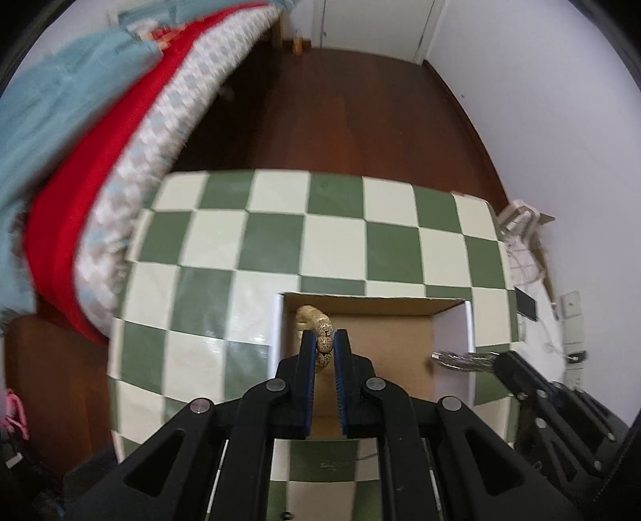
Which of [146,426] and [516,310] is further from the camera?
[516,310]

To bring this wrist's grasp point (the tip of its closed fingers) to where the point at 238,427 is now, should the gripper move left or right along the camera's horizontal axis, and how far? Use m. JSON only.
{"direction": "left", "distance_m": 0.022}

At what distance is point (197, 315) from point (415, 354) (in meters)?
0.25

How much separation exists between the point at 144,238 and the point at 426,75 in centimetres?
216.3

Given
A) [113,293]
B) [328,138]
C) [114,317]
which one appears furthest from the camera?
[328,138]

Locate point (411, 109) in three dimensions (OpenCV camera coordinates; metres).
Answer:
(0.513, -0.934, 1.119)

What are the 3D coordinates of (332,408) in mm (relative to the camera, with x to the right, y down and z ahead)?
(11, 142, 230)

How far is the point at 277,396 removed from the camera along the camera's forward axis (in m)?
0.07

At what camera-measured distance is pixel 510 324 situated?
278 millimetres

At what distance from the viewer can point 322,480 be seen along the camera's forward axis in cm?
20.1

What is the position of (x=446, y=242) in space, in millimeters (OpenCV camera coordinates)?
(173, -41, 309)

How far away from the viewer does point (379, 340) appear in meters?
0.26

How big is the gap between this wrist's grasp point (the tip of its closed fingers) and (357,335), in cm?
13.7

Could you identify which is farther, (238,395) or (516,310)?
(516,310)

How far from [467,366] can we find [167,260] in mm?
351

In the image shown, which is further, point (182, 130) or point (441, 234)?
point (182, 130)

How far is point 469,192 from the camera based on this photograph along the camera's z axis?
94.7cm

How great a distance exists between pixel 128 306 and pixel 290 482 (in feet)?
0.95

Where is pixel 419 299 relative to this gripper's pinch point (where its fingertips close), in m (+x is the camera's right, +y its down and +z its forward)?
(0.088, -0.010, 0.078)

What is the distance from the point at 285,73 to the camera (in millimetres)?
1154

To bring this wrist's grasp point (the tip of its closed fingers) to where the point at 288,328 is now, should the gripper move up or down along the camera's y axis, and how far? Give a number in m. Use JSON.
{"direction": "down", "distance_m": 0.023}

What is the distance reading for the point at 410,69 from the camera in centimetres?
135.6

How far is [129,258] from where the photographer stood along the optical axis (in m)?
0.26

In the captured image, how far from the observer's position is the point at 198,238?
281mm

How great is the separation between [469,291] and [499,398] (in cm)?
16.4

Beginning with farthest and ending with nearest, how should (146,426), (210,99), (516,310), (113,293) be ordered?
(210,99), (516,310), (113,293), (146,426)

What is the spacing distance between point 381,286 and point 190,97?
0.58 meters
